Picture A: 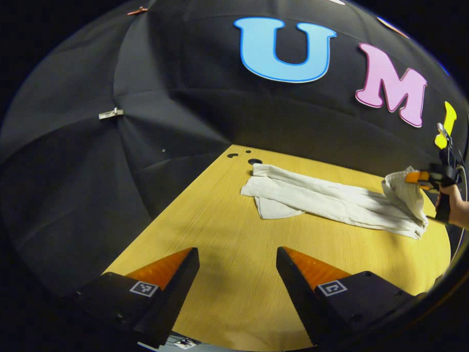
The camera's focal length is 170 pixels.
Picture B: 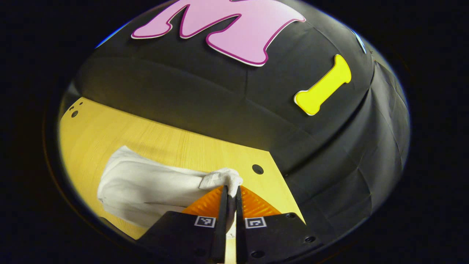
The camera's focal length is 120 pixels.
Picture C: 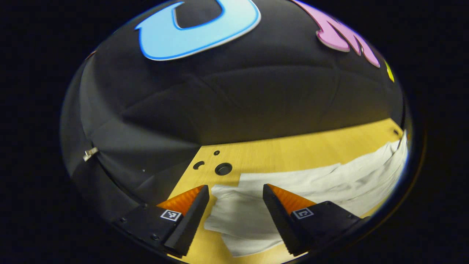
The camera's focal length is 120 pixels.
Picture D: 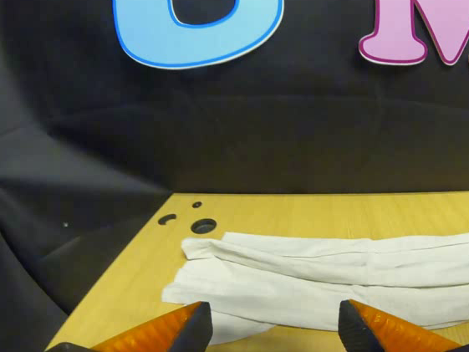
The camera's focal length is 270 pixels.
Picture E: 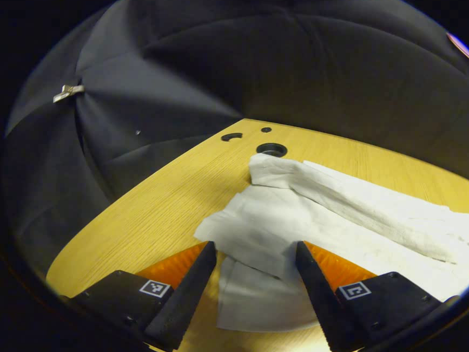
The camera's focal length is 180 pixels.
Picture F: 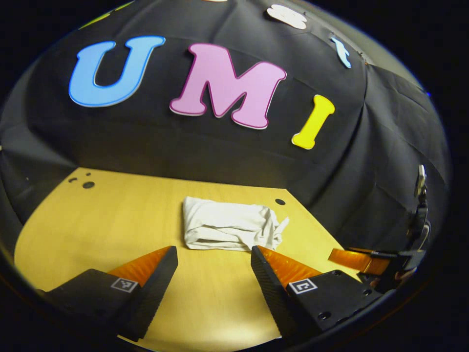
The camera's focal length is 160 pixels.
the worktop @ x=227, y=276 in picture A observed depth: 22.6 cm
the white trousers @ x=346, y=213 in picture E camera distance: 14.9 cm
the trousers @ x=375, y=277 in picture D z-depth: 31.7 cm
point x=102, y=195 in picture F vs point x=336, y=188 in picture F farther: Point x=336, y=188 in picture F
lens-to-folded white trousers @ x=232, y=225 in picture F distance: 42.6 cm
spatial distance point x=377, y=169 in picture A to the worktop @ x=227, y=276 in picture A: 74.7 cm
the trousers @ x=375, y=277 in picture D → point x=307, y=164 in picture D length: 28.2 cm
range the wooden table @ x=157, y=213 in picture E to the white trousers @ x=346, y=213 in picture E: 21.8 cm
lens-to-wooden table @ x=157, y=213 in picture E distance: 19.6 cm
